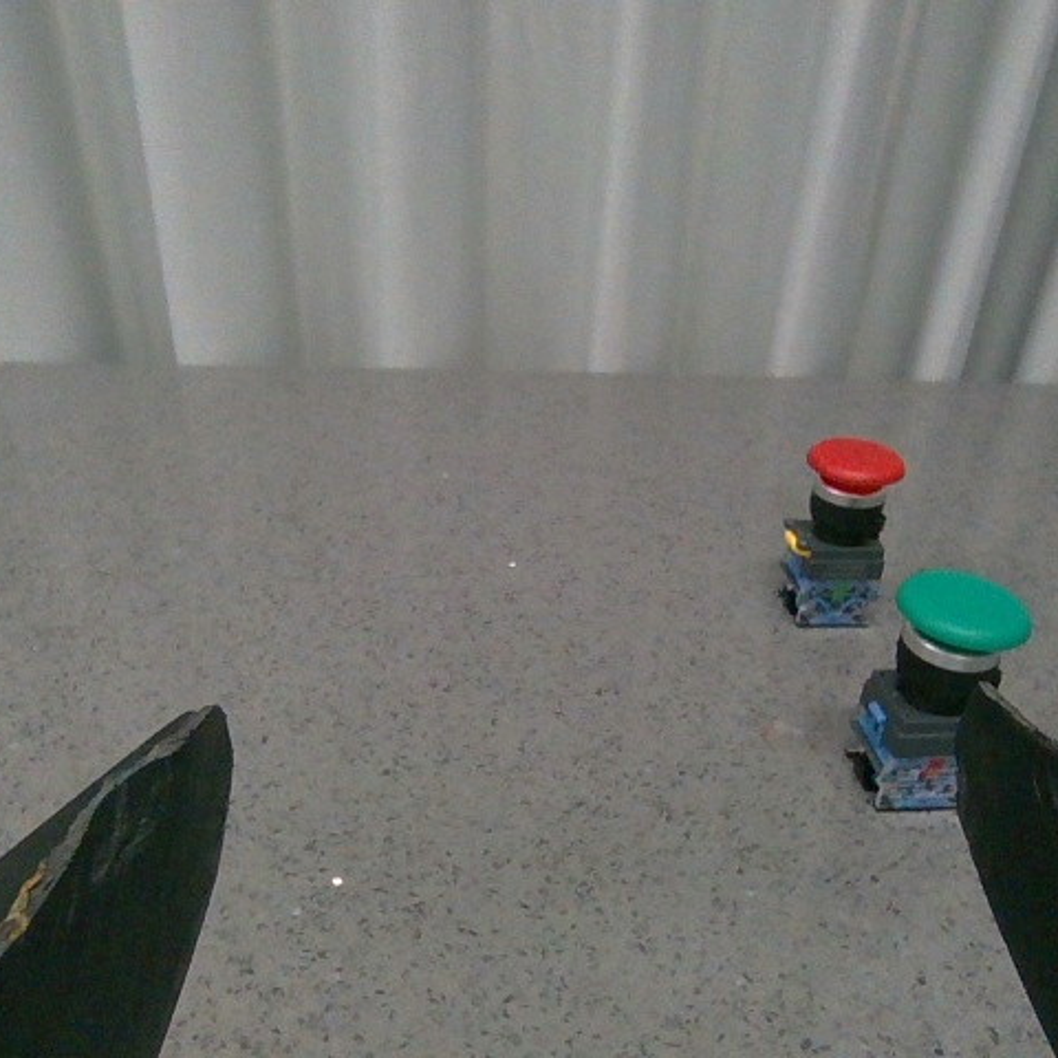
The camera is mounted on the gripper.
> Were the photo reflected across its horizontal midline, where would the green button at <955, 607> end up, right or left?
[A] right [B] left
[A] right
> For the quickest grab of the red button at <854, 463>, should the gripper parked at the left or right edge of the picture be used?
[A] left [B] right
[B] right
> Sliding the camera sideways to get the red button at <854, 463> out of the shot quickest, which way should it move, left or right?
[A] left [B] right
[A] left
